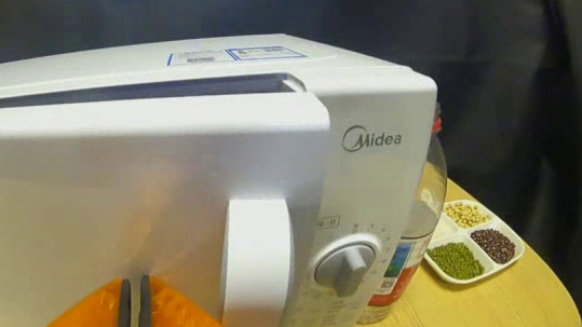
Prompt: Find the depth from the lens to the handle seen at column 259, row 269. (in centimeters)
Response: It's 10.8 centimeters away.

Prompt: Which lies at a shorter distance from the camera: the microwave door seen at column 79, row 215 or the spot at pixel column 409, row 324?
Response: The closer one is the microwave door seen at column 79, row 215.

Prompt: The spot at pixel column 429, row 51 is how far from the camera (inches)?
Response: That's 21.2 inches.

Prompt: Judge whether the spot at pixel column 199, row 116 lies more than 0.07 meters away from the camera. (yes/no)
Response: Yes.

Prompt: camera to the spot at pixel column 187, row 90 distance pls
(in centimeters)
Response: Maybe 13.9 centimeters.

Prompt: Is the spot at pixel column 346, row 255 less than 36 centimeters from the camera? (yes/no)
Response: Yes.

